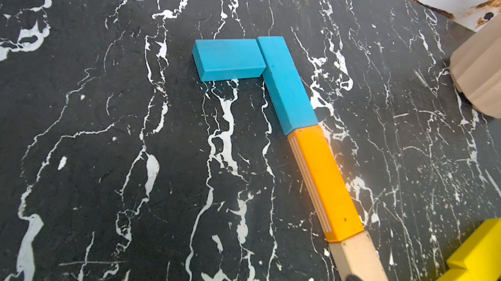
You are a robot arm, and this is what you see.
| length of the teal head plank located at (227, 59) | 6.1 centimeters. |
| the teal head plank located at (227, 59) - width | 3.3 centimeters. |
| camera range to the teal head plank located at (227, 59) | 20.8 centimeters. |
